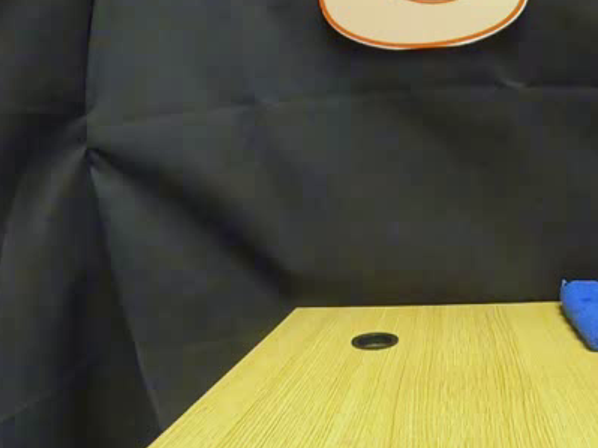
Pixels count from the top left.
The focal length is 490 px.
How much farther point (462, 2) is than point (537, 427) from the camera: 22.6 centimeters.
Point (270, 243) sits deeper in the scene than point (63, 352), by 11.3 centimeters.
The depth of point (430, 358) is 47.3 centimeters.
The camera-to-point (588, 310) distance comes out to 47.6 centimeters.
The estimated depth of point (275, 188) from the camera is 64.0 centimeters.
